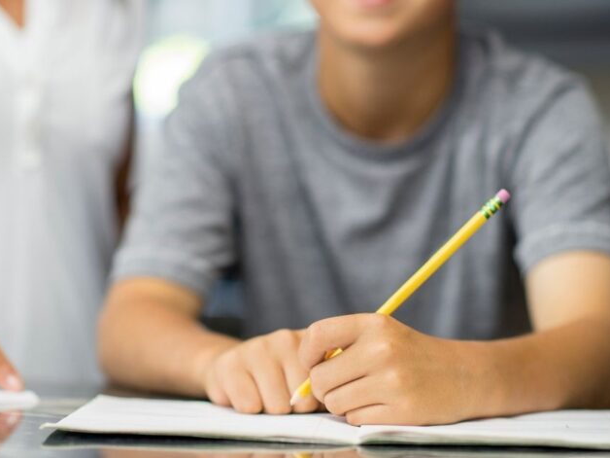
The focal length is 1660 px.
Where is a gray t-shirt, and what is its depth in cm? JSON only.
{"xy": [369, 192], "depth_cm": 139.7}
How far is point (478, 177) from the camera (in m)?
1.368
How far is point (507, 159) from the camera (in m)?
1.355
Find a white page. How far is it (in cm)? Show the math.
Position in the image: (203, 422)
Edge pixels: (46, 425), (355, 431)
Apparent size = sqrt((355 - 46)^2 + (431 - 425)^2) = 309 px
True size ≈ 17.4 cm
Depth = focal length * true size / apparent size = 1660 * 17.4 / 309 = 93.5 cm
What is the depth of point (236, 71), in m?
1.445
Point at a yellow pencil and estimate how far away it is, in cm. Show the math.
Position in the image: (425, 271)
Edge pixels: (289, 402), (507, 192)
Apparent size = sqrt((507 - 289)^2 + (402 - 192)^2) = 303 px
True size ≈ 17.4 cm
Depth = focal length * true size / apparent size = 1660 * 17.4 / 303 = 95.3 cm
